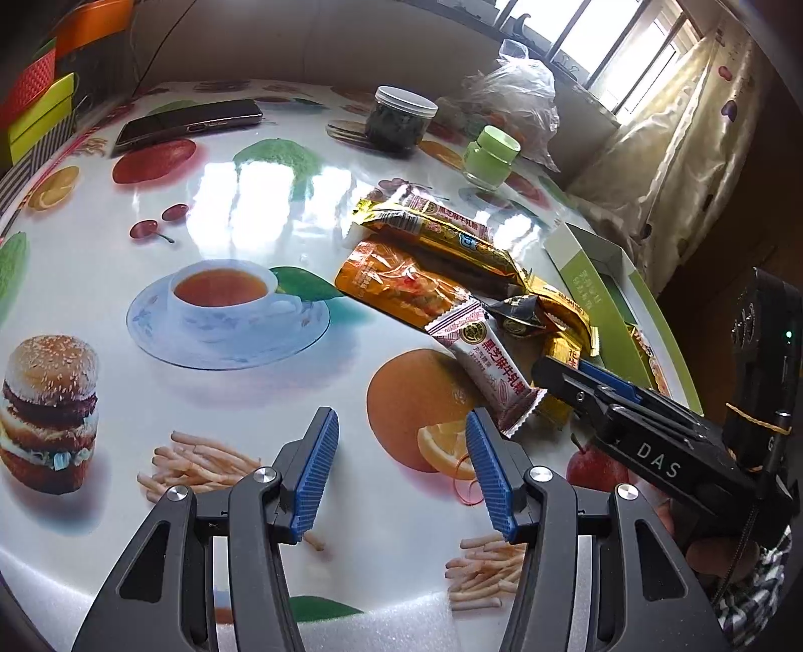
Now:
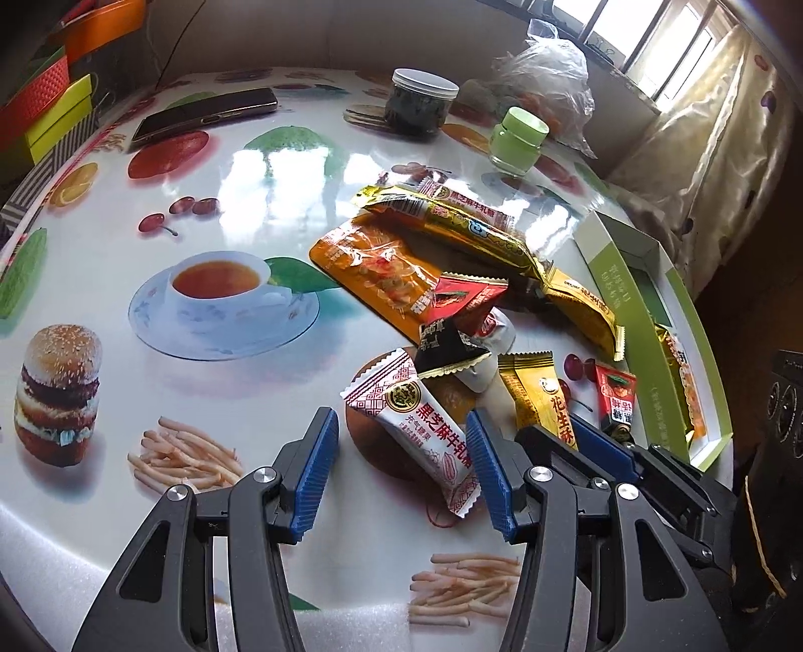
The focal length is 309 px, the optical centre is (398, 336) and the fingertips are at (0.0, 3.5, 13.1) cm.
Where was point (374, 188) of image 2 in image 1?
[366, 203]
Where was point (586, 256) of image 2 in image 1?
[557, 263]
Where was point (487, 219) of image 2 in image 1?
[473, 232]
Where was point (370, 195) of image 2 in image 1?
[366, 211]
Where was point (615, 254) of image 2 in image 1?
[585, 261]
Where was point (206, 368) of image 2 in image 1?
[220, 378]
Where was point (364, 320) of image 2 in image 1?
[374, 325]
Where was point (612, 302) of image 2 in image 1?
[584, 304]
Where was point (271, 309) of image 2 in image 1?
[282, 317]
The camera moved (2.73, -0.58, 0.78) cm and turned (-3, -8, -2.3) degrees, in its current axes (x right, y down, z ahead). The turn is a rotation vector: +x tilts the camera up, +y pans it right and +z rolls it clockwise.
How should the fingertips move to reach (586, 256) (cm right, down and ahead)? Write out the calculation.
In image 1: (557, 263)
Lens distortion: too large to triangulate
Depth by eye ≈ 23.5 cm
Right of the camera ≈ 16.9 cm
Down from the camera ≈ -7.2 cm
From the fingertips = (right, down, depth) - fingertips = (16.9, -7.2, 23.5) - (0.0, 3.5, 13.1) = (16.9, -10.7, 10.4) cm
Between the fingers? no
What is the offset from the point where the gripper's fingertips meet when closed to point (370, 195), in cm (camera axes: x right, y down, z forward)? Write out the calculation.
In image 1: (366, 211)
Lens distortion: small
With the camera's turn undone = (366, 211) rotated by (3, 8, 2.3) degrees = (414, 192)
Shift in x = 414 - 370 = 44 px
Pixels from centre = 414 - 398 = 16 px
Depth = (focal length * move right - pixels from centre * move ahead) / shift = (309 * 2.73 - 16 * 0.78) / 44 = (843.57 - 12.48) / 44 = 831.09 / 44 = 18.9 cm
Right of the camera ≈ -1.9 cm
Down from the camera ≈ -9.4 cm
From the fingertips = (right, down, depth) - fingertips = (-1.9, -9.4, 18.9) - (0.0, 3.5, 13.1) = (-1.9, -12.9, 5.8) cm
Between the fingers? no
